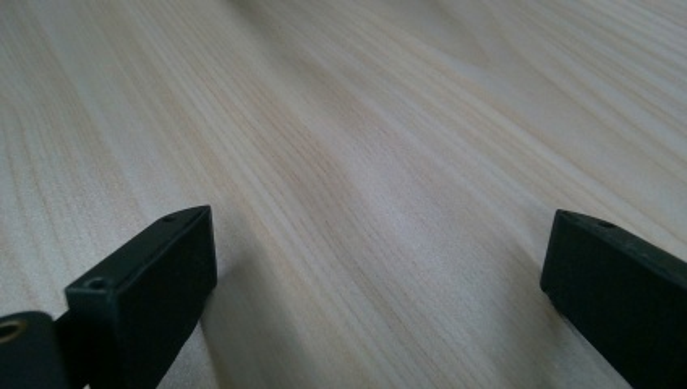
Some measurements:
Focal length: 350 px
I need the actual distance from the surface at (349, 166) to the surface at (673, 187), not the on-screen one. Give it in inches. Somewhere around 4.0 inches.
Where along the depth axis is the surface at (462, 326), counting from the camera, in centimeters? Around 9.2 centimeters.
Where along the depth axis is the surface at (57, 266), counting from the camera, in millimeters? About 101 millimeters from the camera.
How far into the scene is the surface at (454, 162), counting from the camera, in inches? 4.5 inches from the camera.
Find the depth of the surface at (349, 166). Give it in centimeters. That's 11.5 centimeters.
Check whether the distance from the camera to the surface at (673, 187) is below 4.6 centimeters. No
